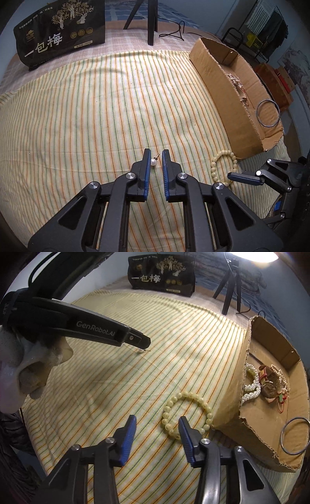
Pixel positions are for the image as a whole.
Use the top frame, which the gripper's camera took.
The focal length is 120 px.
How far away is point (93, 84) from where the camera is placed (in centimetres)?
16.7

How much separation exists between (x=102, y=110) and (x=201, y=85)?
0.612 feet

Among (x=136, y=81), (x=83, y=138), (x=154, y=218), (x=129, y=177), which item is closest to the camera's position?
(x=129, y=177)

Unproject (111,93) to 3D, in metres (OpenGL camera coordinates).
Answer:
(-0.065, 0.043, -0.168)

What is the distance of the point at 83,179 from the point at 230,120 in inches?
8.86

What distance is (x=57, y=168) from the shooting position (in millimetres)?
105

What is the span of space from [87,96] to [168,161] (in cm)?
14.8

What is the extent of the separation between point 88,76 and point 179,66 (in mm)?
179

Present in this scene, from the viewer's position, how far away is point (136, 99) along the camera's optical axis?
0.563 ft

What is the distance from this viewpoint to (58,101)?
0.141 metres

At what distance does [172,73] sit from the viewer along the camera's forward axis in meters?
0.215

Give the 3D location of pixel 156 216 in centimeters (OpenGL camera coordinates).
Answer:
(0.1, -11.3, -11.1)

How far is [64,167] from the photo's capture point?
110 mm

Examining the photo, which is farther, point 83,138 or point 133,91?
point 133,91

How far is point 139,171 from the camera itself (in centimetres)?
8.6

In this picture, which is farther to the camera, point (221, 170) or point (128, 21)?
point (128, 21)

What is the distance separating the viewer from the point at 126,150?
0.139 meters
